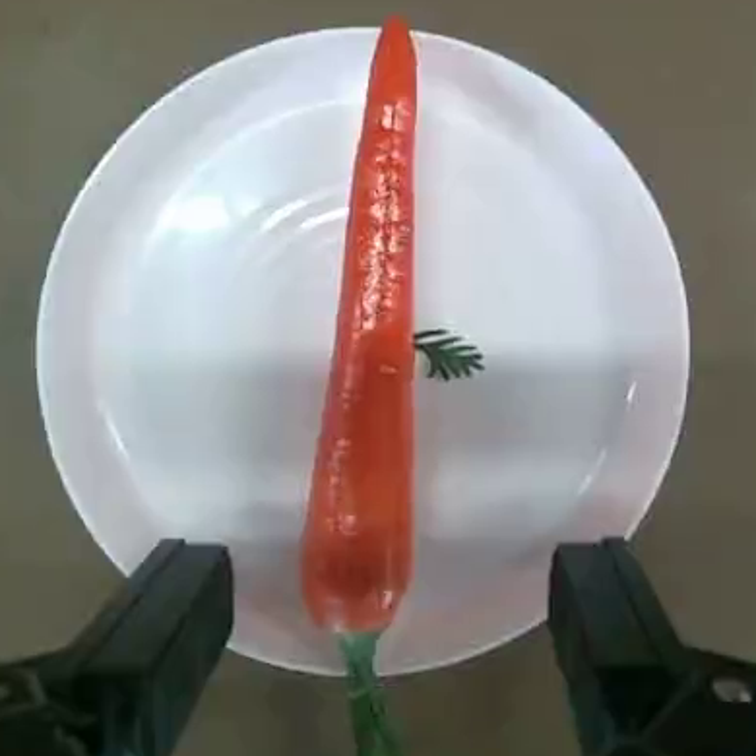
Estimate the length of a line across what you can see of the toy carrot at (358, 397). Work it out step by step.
Real size ~ 2.3 cm
Endpoints: (326, 397), (411, 398)
Size in the image = sqrt((411 - 326)**2 + (398 - 397)**2) = 85 px
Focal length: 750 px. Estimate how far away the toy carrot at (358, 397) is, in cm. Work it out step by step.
Distance from the camera = focal length * real size / size in the image = 750 * 2.3 / 85 = 20.3 cm
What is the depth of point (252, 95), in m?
0.215
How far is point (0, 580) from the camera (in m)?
0.218
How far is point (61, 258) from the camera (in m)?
0.204
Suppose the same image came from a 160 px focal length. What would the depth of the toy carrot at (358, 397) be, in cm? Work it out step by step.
Distance from the camera = focal length * real size / size in the image = 160 * 2.3 / 85 = 4.3 cm
